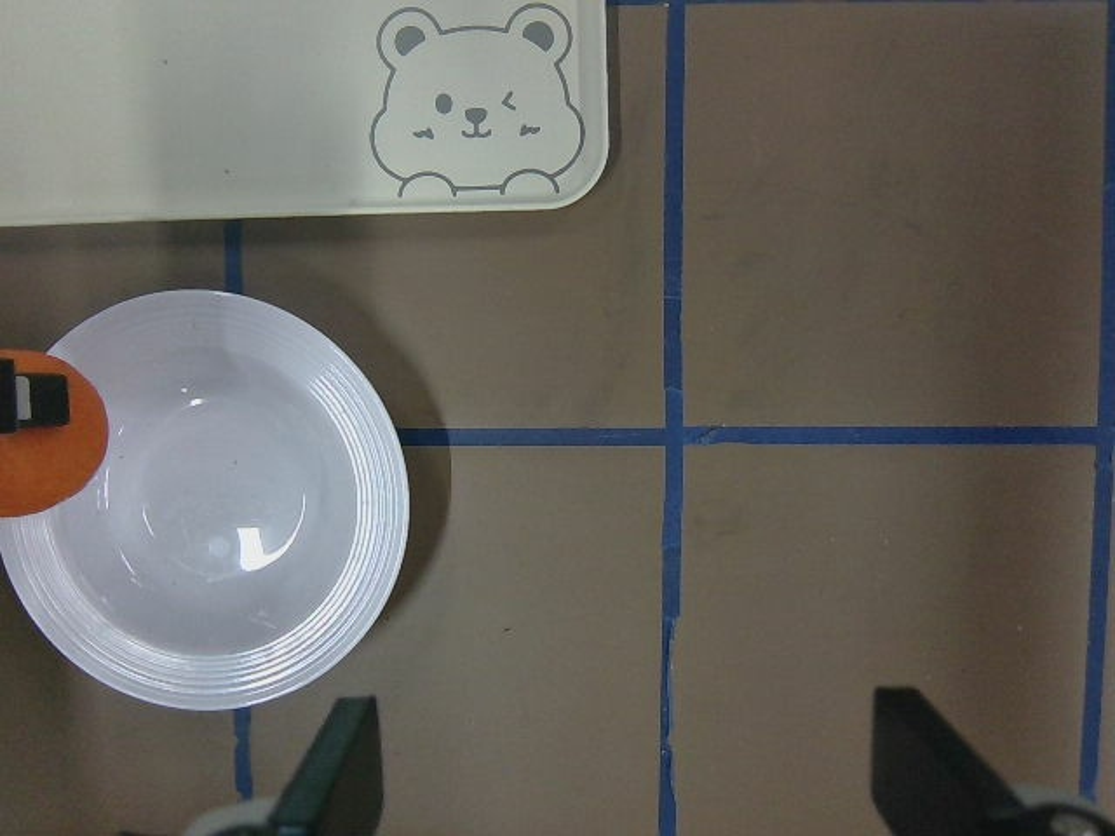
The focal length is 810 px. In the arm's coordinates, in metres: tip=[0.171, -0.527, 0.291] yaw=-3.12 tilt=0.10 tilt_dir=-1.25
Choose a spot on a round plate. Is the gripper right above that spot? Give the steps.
Round plate: pixel (227, 556)
Spot straight below the gripper: (601, 522)
Error right in the image ~ -0.208 m
Error up in the image ~ -0.015 m
Image right, in the arm's axes = (cos(yaw), sin(yaw)) = (cos(-3.12), sin(-3.12)) = (-1.000, -0.022)
Image up, in the arm's axes = (-sin(yaw), cos(yaw)) = (0.022, -1.000)
Move = error right * image right + error up * image up = -0.208 * (-1.000, -0.022) + (-0.015) * (0.022, -1.000) = (0.208, 0.020) m
Goal = tip + move = (0.171, -0.527) + (0.208, 0.020) = (0.379, -0.507) m
Length of the move = sqrt(0.208**2 + 0.020**2) = 0.209 m
Lined up (within 0.02 m)? 0.209 >= 0.02, so no
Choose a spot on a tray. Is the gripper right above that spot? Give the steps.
Tray: pixel (148, 108)
Spot straight below the gripper: (601, 522)
Error right in the image ~ -0.241 m
Error up in the image ~ 0.231 m
Image right, in the arm's axes = (cos(yaw), sin(yaw)) = (cos(-3.12), sin(-3.12)) = (-1.000, -0.022)
Image up, in the arm's axes = (-sin(yaw), cos(yaw)) = (0.022, -1.000)
Move = error right * image right + error up * image up = -0.241 * (-1.000, -0.022) + 0.231 * (0.022, -1.000) = (0.246, -0.226) m
Goal = tip + move = (0.171, -0.527) + (0.246, -0.226) = (0.417, -0.753) m
Length of the move = sqrt(0.246**2 + (-0.226)**2) = 0.334 m
Lined up (within 0.02 m)? 0.334 >= 0.02, so no
